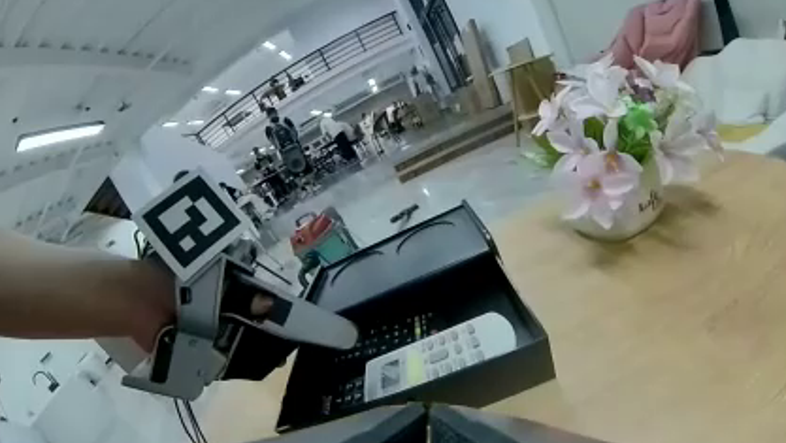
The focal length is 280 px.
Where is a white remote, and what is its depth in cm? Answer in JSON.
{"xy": [483, 338], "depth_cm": 21.5}
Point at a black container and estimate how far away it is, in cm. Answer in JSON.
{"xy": [436, 276], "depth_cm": 28.9}
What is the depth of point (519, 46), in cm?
272.4
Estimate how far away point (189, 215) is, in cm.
16.3
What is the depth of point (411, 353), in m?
0.234
